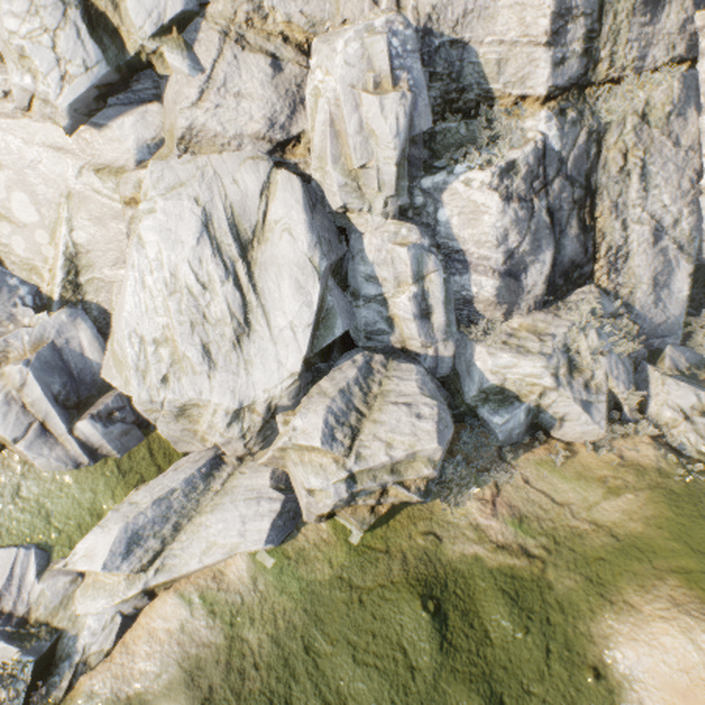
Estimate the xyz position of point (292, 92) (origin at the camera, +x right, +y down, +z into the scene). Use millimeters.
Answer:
(-1387, -5948, 10710)

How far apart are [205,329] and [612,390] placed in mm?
9636

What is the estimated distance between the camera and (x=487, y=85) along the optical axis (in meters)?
11.2

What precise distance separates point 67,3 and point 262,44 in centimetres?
423

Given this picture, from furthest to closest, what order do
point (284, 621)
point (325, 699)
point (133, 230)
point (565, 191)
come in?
point (565, 191)
point (133, 230)
point (284, 621)
point (325, 699)

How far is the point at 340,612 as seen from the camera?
10.3 metres

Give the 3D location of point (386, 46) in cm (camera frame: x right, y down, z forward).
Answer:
(65, -609, 935)

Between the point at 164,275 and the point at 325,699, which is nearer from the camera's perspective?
the point at 325,699

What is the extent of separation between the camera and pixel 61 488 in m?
11.5

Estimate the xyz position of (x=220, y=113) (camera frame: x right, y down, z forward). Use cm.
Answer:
(-300, -544, 1053)

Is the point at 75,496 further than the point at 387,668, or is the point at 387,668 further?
the point at 75,496

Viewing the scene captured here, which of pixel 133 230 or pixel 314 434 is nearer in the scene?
pixel 314 434

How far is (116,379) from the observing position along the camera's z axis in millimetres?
11514

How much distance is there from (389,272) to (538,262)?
3766mm

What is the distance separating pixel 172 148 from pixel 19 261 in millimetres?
4686

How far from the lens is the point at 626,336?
43.9 ft

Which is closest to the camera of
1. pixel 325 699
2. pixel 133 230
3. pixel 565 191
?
pixel 325 699

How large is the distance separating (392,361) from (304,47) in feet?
24.2

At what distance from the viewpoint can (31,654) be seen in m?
9.75

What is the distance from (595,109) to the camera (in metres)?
12.0

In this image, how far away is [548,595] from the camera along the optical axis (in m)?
10.6

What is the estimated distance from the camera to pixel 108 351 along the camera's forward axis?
459 inches

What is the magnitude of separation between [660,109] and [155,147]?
12.3 meters
